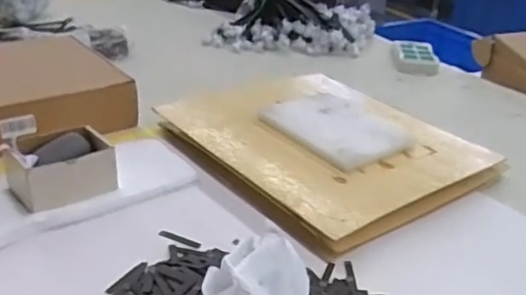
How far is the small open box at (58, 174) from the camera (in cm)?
80.6
